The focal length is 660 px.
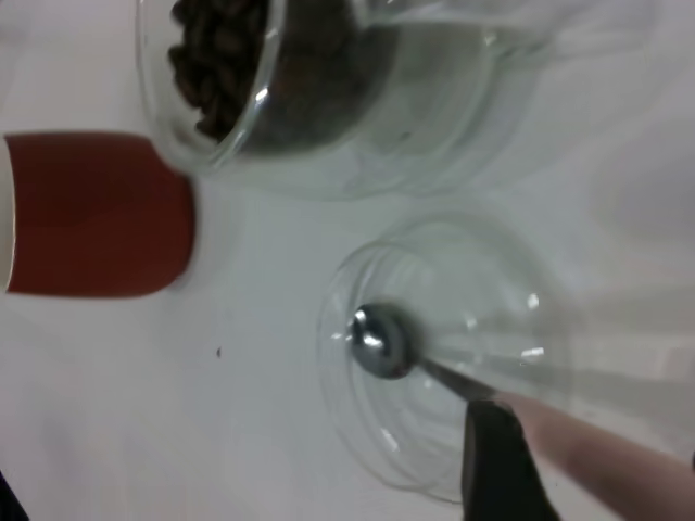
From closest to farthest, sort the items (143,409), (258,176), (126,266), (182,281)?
(258,176), (126,266), (182,281), (143,409)

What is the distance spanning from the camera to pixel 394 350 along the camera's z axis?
0.744 ft

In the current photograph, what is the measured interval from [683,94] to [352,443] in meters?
0.17

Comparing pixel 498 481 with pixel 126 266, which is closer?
pixel 498 481

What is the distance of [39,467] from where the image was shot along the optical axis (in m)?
0.70

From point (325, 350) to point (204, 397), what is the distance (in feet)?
0.40

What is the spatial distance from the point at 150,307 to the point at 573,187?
0.31 metres

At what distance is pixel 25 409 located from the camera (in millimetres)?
739

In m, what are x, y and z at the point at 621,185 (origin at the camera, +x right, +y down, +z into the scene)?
(0.070, -0.020, 0.166)

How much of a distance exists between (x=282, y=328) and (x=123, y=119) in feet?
0.77

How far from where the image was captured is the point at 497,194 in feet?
0.65

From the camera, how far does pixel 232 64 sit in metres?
0.18

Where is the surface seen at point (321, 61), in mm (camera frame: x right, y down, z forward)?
(-5, -49, 158)

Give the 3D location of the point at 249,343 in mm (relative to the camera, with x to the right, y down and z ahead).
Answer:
(-45, 38, 321)

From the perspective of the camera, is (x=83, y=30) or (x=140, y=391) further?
(x=83, y=30)

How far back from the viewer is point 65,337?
1.940 feet

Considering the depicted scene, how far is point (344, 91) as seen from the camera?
0.17 m

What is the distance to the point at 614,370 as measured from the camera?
16.9 cm

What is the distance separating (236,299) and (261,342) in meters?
0.03

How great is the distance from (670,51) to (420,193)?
87mm

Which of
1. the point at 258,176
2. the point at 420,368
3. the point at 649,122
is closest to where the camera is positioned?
the point at 649,122

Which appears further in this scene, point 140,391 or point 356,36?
point 140,391

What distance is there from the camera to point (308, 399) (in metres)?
0.28
